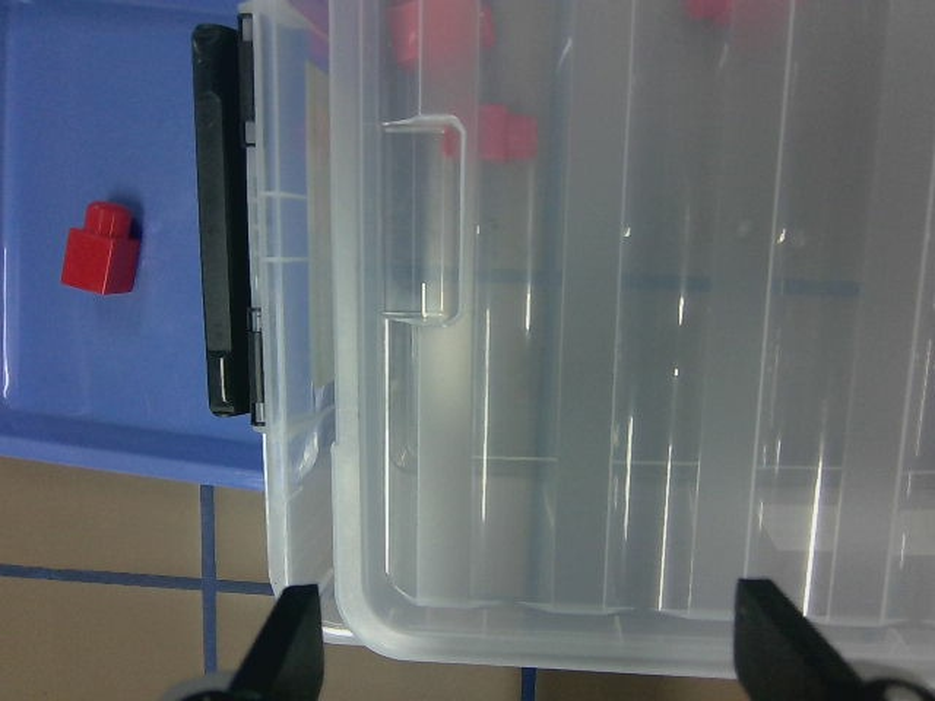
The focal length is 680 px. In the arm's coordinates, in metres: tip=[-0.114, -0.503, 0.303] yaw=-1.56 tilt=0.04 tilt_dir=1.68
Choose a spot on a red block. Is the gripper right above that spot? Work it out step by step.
Red block: at (102, 254)
Spot straight below the gripper: (511, 384)
Gap right in the image: about -0.262 m
Gap up in the image: about 0.092 m
Image right, in the arm's axes = (cos(yaw), sin(yaw)) = (cos(-1.56), sin(-1.56)) = (0.011, -1.000)
Image up, in the arm's axes = (-sin(yaw), cos(yaw)) = (1.000, 0.011)
Move = gap right * image right + gap up * image up = -0.262 * (0.011, -1.000) + 0.092 * (1.000, 0.011) = (0.089, 0.263) m
Goal = tip + move = (-0.114, -0.503) + (0.089, 0.263) = (-0.025, -0.240) m
Distance to move = sqrt(0.089^2 + 0.263^2) = 0.278 m
Lined up (within 0.02 m)? 0.278 >= 0.02, so no
